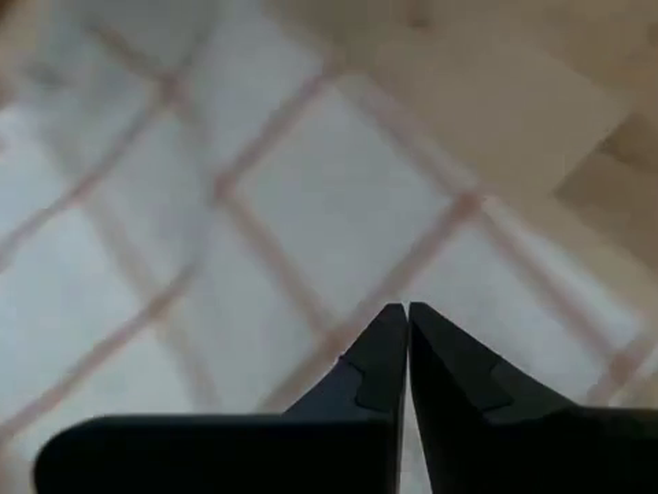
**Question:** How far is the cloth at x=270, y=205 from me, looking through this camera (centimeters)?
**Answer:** 18.5 centimeters

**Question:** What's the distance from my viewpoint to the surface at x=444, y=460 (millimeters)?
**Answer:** 73 millimeters

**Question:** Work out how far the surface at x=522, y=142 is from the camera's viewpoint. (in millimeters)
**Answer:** 161 millimeters

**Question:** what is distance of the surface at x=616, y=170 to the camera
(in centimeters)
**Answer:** 14.9 centimeters

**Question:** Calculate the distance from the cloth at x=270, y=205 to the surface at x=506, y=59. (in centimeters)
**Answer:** 11.1 centimeters

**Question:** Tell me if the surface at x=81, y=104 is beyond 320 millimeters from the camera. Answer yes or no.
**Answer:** no

